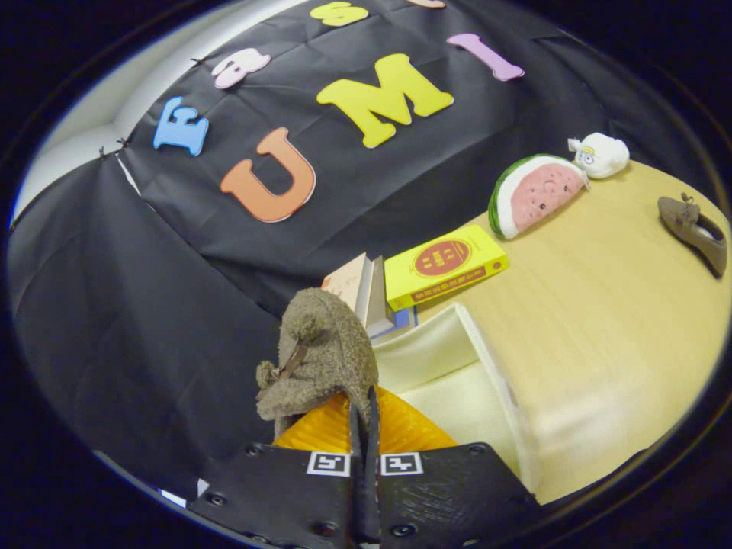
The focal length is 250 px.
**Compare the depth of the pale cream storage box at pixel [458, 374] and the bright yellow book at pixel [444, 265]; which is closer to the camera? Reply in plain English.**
Looks like the pale cream storage box.

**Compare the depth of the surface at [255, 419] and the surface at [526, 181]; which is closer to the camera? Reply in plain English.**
Looks like the surface at [526, 181].

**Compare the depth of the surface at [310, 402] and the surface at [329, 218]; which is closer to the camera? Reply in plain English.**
Looks like the surface at [310, 402].

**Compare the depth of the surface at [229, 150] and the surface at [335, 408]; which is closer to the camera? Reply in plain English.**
Looks like the surface at [335, 408].

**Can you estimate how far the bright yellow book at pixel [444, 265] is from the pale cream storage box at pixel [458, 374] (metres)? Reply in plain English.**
They're about 0.269 m apart.

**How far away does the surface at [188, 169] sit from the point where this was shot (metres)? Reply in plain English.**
About 0.677 m from the camera.

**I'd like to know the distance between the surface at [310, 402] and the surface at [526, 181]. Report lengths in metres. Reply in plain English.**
About 0.597 m.

